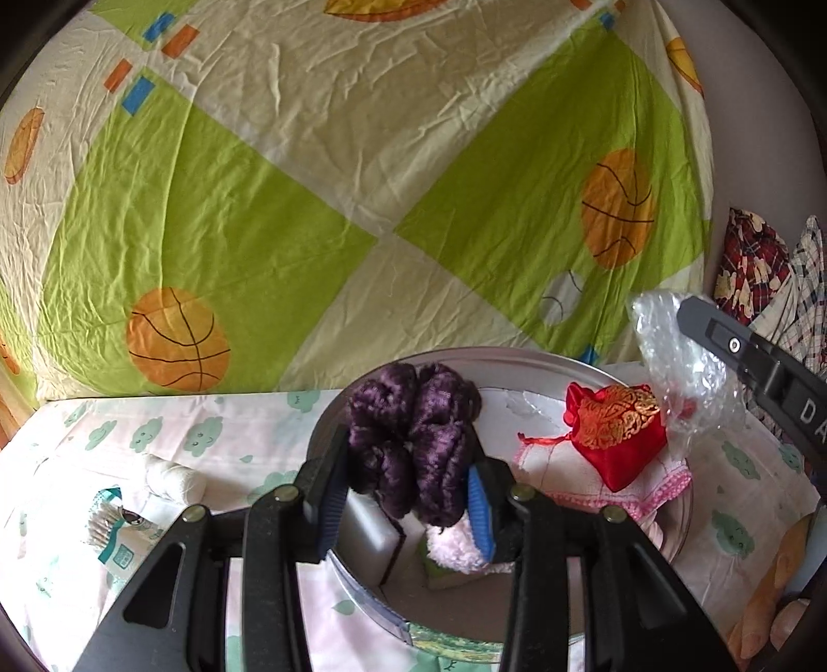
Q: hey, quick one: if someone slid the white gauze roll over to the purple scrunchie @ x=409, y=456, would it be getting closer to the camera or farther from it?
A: Closer.
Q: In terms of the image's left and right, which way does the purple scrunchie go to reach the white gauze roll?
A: Left.
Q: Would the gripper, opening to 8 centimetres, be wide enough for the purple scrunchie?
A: Yes.
